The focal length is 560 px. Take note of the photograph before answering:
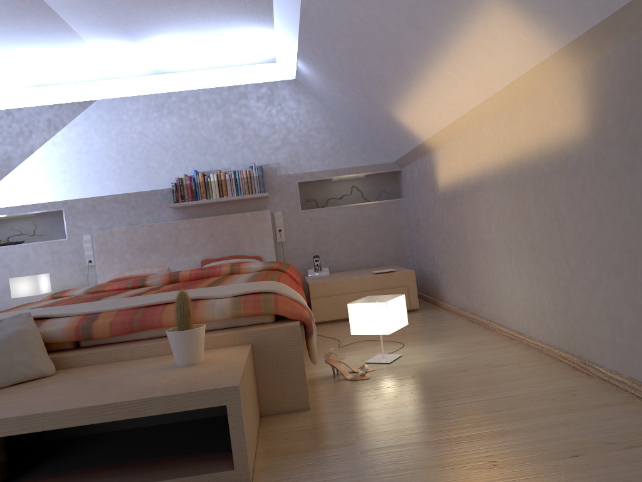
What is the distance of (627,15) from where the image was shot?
1755 millimetres

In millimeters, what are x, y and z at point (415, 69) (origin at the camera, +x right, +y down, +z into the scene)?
(550, -989, 3219)

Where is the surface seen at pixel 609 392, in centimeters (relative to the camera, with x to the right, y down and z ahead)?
(108, 57, 208)

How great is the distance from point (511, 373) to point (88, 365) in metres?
1.81

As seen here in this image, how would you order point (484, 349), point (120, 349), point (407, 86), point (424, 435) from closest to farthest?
point (424, 435), point (120, 349), point (484, 349), point (407, 86)

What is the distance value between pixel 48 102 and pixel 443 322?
13.4 ft

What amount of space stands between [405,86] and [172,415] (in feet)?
7.97

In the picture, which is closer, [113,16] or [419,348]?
[419,348]

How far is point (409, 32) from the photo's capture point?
114 inches

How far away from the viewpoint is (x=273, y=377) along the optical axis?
230 cm

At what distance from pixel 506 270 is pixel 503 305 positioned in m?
0.24

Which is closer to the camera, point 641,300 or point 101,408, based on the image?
point 101,408

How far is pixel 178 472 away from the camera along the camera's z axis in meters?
1.69

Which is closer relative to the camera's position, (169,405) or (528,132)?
(169,405)

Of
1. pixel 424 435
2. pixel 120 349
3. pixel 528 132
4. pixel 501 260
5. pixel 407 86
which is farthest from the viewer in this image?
pixel 407 86

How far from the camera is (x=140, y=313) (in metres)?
2.40

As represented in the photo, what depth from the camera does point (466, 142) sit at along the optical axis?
11.5 feet

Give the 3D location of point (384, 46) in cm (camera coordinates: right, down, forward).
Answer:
(37, -114, 325)

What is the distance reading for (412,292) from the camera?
4.46 meters

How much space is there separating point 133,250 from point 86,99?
148 centimetres

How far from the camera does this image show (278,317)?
2.58 meters

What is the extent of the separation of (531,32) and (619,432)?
1.48 metres

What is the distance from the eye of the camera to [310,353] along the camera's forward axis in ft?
7.87
